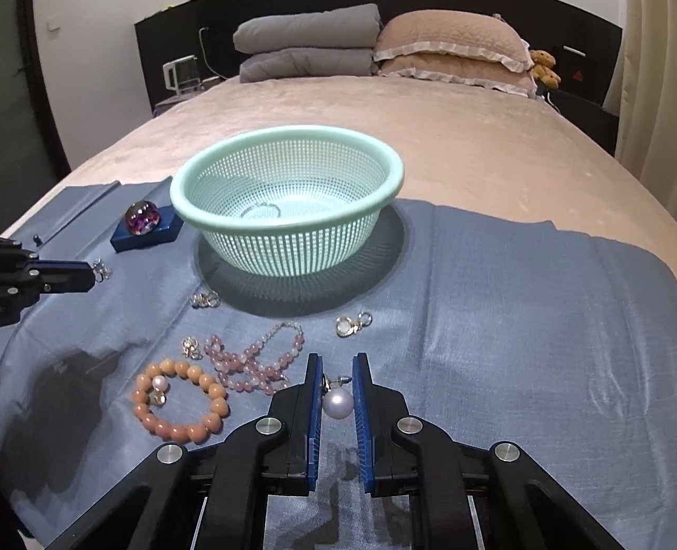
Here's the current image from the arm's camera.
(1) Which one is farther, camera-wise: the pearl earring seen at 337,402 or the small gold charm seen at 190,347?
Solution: The small gold charm
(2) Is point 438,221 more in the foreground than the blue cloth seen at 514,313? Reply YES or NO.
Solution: NO
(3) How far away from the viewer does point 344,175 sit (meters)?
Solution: 0.347 m
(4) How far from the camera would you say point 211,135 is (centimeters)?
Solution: 58.7 cm
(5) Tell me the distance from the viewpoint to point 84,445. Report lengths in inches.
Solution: 5.9 in
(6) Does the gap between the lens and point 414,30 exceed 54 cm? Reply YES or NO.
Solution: YES
